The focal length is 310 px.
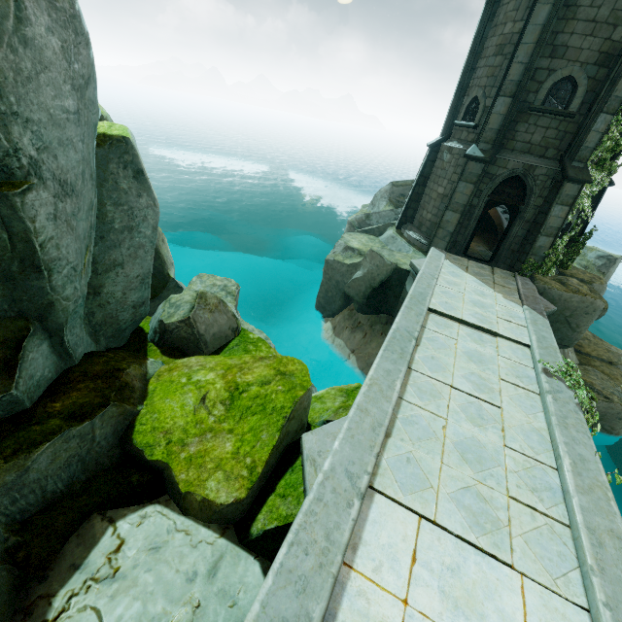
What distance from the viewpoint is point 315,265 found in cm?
2873

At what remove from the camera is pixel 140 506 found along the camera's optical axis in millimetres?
4414

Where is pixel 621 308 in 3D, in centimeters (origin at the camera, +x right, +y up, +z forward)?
(4328, 34, 4334)

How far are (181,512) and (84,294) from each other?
3552 millimetres

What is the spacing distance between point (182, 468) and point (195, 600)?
5.06ft

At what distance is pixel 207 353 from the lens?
24.1 ft

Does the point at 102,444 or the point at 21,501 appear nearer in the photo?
the point at 21,501

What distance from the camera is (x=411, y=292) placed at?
32.0ft

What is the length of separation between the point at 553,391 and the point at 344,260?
1059 cm

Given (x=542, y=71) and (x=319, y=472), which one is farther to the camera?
(x=542, y=71)

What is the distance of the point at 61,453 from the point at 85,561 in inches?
52.2

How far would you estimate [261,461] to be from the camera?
4.98 metres

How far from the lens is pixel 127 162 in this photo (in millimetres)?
5508

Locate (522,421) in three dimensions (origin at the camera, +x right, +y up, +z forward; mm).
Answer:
(4168, -2175, 6133)

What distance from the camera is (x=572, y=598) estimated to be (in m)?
3.80

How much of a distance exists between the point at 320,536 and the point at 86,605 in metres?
2.56

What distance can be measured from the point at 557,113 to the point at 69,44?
555 inches

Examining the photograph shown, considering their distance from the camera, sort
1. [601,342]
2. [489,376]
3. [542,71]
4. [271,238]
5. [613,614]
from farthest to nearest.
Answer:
[271,238] → [601,342] → [542,71] → [489,376] → [613,614]

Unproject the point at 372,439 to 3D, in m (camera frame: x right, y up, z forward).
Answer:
(0.99, -2.06, 4.96)

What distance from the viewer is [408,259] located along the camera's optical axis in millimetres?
13750

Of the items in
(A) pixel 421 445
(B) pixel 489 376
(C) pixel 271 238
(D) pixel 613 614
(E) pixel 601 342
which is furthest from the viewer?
(C) pixel 271 238

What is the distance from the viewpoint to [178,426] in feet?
16.6

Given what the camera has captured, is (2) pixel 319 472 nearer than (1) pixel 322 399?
Yes
